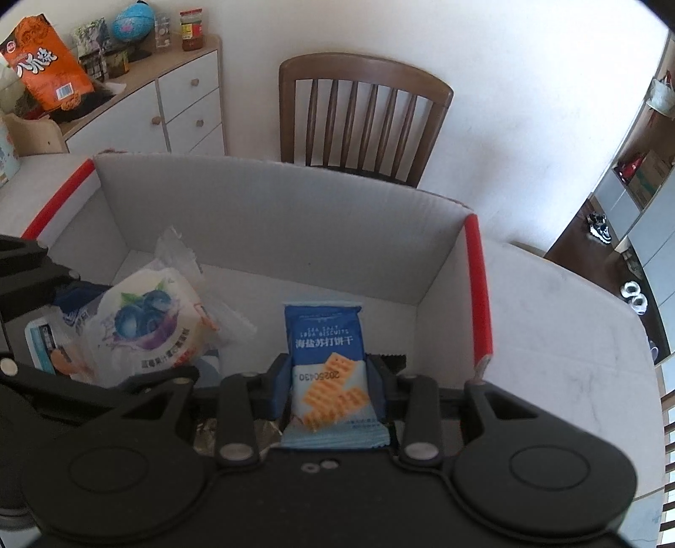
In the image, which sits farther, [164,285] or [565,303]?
[565,303]

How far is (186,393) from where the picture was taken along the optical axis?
3.00 inches

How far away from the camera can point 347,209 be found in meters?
0.185

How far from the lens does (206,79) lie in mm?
711

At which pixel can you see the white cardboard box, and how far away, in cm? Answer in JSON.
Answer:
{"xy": [270, 219], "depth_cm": 20.3}

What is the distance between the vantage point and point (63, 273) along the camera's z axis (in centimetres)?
11.4

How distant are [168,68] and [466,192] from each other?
37.81 inches

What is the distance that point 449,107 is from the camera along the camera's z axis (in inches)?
28.89

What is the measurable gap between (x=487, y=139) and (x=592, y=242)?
5.425 feet

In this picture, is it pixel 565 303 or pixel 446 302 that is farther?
pixel 565 303

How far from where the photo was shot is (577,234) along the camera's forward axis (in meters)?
1.656

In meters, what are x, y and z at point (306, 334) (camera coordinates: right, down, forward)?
(-0.012, 0.023, 0.153)

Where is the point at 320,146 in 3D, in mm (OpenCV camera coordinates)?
(-30, -421, 860)

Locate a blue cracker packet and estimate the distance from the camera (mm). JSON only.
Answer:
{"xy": [325, 342], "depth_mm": 151}

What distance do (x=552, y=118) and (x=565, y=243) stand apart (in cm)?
128.6

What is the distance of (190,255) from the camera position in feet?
0.539

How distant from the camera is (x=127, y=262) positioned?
24.7cm

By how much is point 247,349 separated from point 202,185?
0.118 metres

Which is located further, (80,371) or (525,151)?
(525,151)
